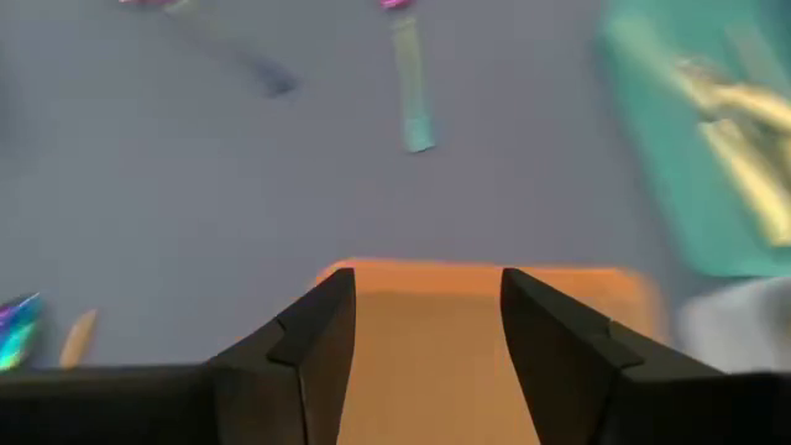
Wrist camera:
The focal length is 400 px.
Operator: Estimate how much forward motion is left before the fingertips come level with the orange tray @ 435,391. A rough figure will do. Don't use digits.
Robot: eleven centimetres
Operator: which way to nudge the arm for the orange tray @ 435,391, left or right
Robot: right
